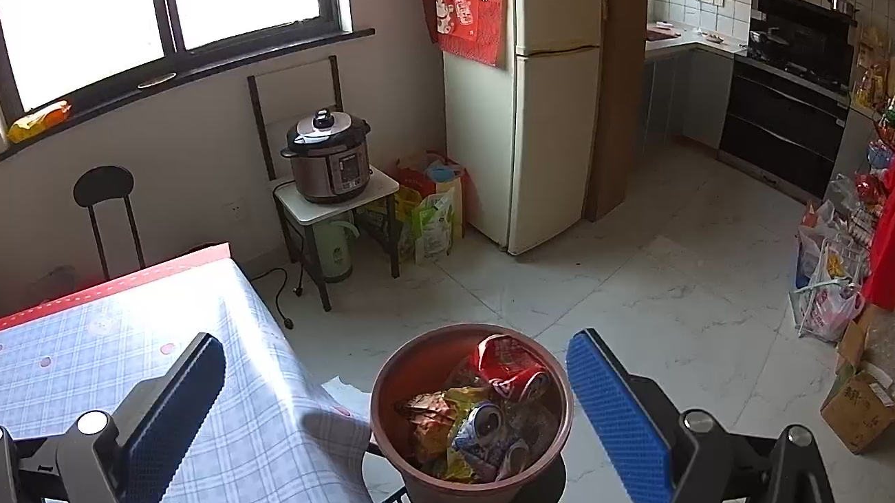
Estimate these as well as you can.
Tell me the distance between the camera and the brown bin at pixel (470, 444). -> Its depth is about 42.3 cm.
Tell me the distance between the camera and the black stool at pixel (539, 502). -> Its depth is about 56.8 cm.
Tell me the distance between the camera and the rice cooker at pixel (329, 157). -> Its depth is about 134.0 cm.
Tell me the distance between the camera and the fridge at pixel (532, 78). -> Its depth is about 135.5 cm.
